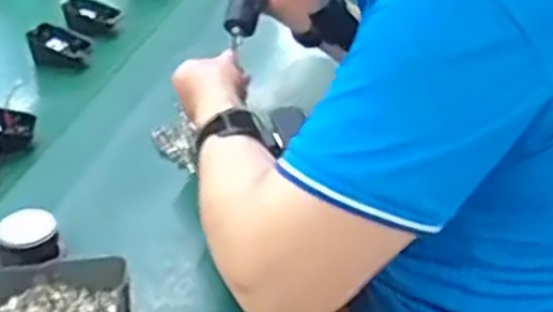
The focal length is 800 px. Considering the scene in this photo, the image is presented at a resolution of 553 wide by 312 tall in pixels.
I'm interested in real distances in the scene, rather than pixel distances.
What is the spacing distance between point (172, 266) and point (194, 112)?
132 millimetres

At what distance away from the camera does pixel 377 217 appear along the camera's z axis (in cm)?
52.2

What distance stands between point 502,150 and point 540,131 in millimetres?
35

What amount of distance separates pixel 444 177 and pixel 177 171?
1.097 ft

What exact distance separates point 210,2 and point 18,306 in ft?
1.940

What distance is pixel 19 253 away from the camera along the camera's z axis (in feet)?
2.131

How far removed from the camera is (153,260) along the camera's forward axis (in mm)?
701

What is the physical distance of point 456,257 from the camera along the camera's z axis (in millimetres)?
613

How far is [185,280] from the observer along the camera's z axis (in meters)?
0.659

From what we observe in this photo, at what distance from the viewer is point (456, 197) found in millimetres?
526

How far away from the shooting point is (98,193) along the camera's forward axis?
2.579ft

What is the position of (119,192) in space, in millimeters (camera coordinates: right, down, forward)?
(-145, 32, 783)

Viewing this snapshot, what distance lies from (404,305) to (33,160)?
40.8 cm

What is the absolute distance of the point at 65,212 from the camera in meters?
0.778

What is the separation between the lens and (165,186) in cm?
77.6

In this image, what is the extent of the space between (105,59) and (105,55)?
13 mm

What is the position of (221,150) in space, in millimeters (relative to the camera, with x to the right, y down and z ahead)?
(-41, -5, 632)

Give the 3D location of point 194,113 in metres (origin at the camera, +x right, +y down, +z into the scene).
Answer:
(-0.070, -0.038, 0.710)
